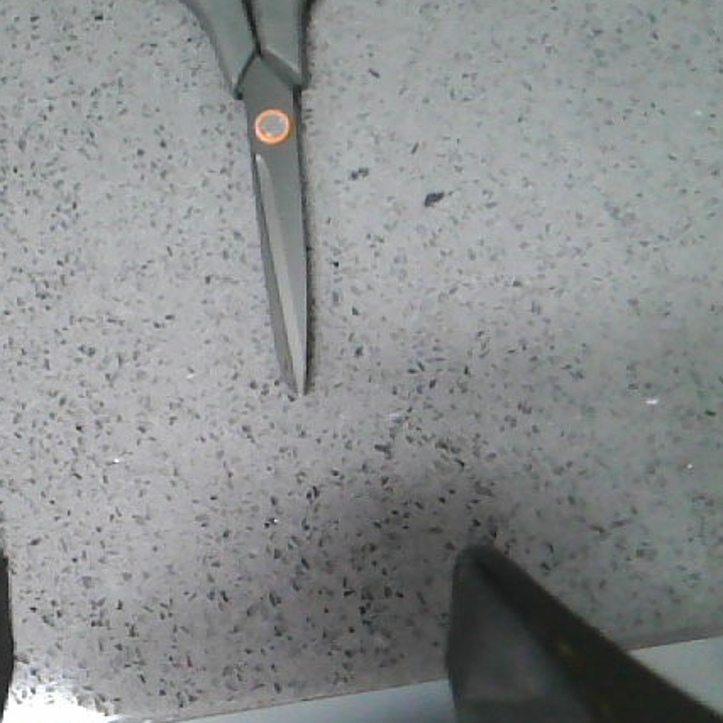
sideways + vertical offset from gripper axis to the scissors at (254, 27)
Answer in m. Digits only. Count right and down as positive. (0.007, -0.082)
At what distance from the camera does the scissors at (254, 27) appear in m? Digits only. 0.260
